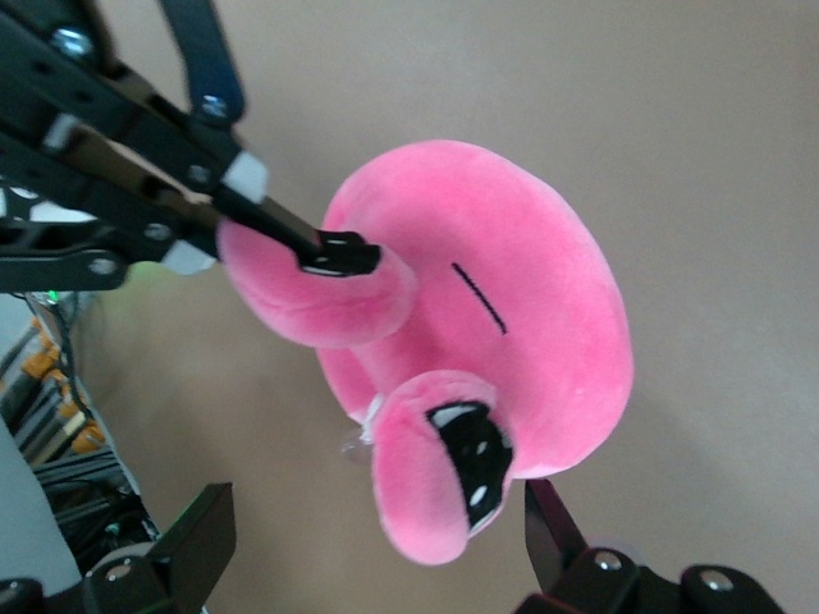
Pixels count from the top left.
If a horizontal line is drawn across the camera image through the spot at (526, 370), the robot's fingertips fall below it.
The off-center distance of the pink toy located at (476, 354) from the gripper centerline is 4.8 cm to the right.
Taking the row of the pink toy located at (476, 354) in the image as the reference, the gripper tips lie below it.
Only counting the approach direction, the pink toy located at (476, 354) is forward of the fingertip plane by 11.7 cm.
